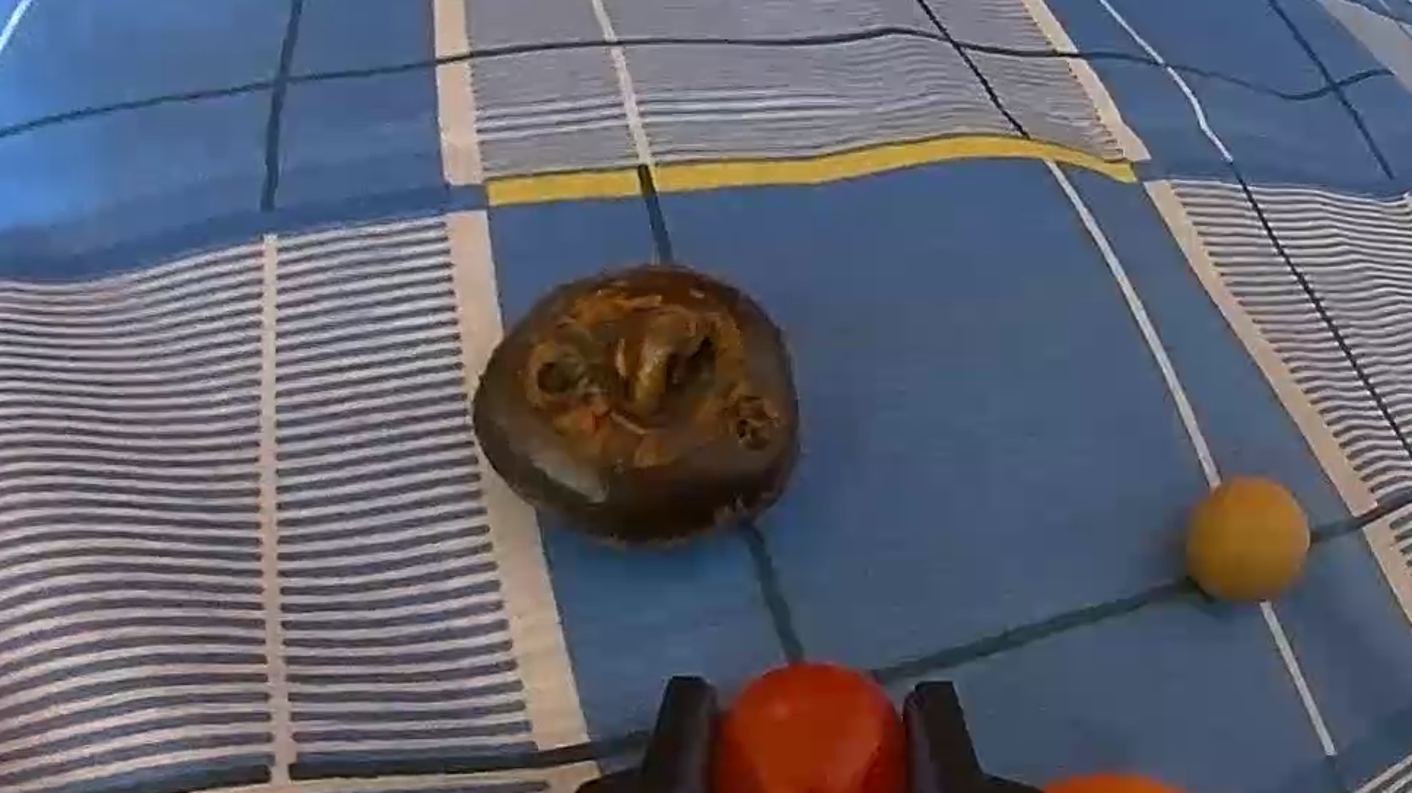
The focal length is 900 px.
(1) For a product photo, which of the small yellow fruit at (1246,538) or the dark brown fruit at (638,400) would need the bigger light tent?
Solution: The dark brown fruit.
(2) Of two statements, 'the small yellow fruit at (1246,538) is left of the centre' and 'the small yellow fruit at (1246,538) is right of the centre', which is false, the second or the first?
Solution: The first.
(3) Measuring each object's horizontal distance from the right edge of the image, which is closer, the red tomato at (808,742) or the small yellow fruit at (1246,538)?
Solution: The small yellow fruit.
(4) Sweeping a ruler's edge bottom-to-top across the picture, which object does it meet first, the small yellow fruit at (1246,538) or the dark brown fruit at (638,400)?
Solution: The small yellow fruit.
